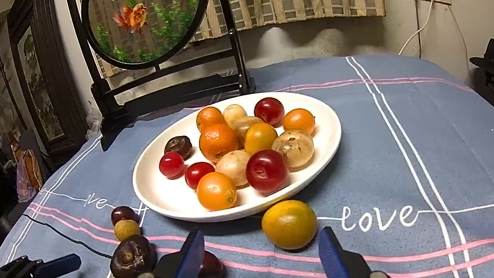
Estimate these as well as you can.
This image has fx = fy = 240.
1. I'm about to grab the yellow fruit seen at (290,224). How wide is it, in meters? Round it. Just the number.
0.04
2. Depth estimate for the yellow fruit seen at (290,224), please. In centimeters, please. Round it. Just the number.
17
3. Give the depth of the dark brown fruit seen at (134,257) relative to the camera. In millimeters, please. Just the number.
177
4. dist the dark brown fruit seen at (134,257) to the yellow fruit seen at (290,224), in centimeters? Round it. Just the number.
14
